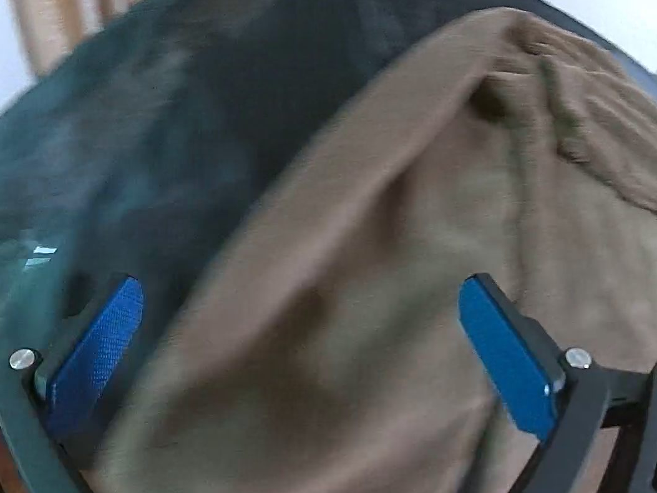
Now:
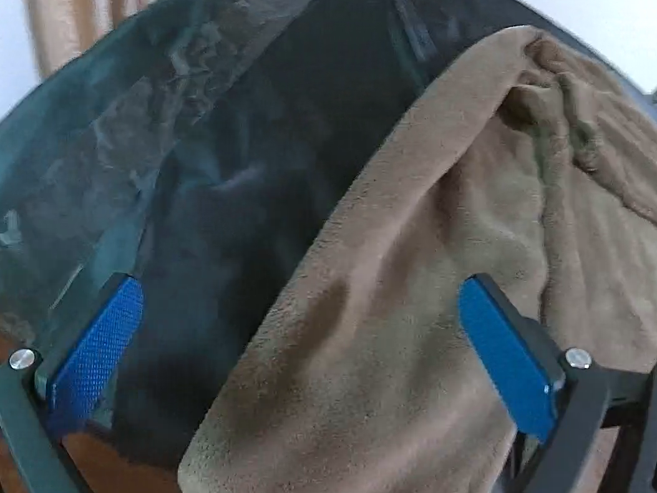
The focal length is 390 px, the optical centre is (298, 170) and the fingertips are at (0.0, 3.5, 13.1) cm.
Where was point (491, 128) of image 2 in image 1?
[456, 123]
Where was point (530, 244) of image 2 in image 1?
[500, 249]
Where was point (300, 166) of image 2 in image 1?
[235, 178]
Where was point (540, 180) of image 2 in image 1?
[515, 178]
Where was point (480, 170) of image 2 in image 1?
[438, 171]
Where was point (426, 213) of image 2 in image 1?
[362, 223]
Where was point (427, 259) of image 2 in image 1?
[361, 275]
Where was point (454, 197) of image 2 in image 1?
[404, 203]
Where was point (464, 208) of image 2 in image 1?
[415, 216]
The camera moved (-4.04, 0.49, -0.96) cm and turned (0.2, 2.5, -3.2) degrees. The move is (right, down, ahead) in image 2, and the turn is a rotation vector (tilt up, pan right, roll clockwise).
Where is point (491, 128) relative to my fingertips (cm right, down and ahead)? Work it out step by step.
Match in image 1: (456, 123)
Lens distortion: too large to triangulate
Estimated depth ≈ 24.7 cm
Right of the camera ≈ 13.5 cm
Down from the camera ≈ -2.9 cm
From the fingertips = (right, down, depth) - fingertips = (13.5, -2.9, 24.7) - (0.0, 3.5, 13.1) = (13.5, -6.4, 11.6) cm
Between the fingers? no
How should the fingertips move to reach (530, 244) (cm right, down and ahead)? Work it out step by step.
Match in image 1: (500, 249)
Lens distortion: too large to triangulate
Estimated depth ≈ 17.9 cm
Right of the camera ≈ 12.4 cm
Down from the camera ≈ 4.0 cm
From the fingertips = (right, down, depth) - fingertips = (12.4, 4.0, 17.9) - (0.0, 3.5, 13.1) = (12.4, 0.5, 4.8) cm
Between the fingers? no
